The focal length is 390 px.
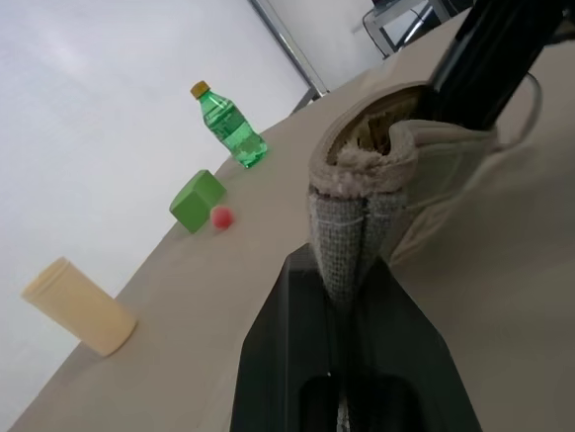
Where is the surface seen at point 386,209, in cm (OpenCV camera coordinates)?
(1.6, -0.1, 6.4)

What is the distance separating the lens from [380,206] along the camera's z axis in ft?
0.210

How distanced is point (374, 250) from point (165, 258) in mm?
594

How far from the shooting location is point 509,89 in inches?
5.92

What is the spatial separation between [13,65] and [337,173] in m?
0.954

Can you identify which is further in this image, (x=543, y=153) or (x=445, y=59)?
(x=543, y=153)

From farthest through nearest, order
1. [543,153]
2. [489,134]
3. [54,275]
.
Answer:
1. [54,275]
2. [543,153]
3. [489,134]

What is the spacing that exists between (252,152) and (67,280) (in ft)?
1.202

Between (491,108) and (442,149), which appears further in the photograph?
(491,108)

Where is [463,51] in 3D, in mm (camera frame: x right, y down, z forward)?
(67, -63, 147)

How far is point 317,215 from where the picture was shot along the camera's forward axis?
0.066 m

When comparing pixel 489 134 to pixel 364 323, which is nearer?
pixel 364 323

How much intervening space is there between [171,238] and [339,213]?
663 mm

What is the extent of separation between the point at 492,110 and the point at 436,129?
60 millimetres

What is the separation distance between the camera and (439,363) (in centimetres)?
6.0

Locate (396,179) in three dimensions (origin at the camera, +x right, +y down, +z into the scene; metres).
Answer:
(0.018, -0.006, 0.064)

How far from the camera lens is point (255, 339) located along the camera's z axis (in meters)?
0.065

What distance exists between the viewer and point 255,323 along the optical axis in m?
0.067

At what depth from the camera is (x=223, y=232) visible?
530 mm

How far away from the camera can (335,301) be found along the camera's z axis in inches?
2.79

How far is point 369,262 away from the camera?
0.069 m

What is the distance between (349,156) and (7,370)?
794 millimetres

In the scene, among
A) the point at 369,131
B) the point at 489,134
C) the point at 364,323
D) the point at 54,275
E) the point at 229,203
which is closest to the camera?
the point at 364,323
